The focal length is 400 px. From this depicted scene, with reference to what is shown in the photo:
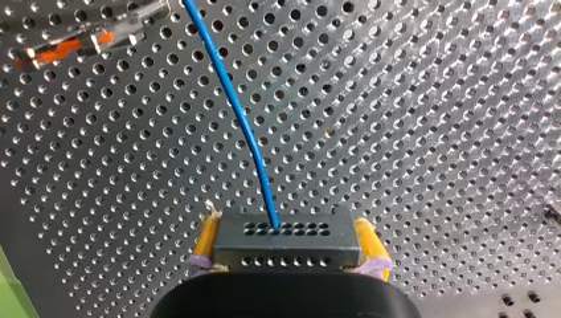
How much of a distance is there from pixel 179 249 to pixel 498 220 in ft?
1.068

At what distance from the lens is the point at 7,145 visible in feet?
1.136

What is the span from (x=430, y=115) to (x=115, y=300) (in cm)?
37.4

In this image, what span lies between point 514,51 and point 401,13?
0.101m

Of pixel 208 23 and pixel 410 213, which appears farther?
pixel 410 213

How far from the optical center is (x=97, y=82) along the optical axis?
32.3 centimetres

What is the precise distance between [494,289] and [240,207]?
302 mm

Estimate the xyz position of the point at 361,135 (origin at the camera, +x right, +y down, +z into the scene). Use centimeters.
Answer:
(7.1, -3.0, 35.3)

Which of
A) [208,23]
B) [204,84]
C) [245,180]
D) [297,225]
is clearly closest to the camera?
[297,225]

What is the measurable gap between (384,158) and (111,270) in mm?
299

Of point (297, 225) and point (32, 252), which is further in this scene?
point (32, 252)

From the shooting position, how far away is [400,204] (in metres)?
0.390

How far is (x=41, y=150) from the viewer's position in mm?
350

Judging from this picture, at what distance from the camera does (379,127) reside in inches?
13.92

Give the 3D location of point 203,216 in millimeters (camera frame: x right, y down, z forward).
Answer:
(-78, 46, 392)

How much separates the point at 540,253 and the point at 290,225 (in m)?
0.396

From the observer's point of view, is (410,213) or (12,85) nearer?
(12,85)

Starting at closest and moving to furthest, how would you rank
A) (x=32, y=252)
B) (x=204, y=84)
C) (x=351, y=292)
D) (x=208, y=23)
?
(x=351, y=292), (x=208, y=23), (x=204, y=84), (x=32, y=252)

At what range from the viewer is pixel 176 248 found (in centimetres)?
40.6

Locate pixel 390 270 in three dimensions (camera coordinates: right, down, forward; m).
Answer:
(0.118, 0.109, 0.431)

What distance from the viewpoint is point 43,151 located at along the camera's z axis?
350 mm

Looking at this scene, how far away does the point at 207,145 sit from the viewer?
1.156 feet

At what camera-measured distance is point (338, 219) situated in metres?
0.152
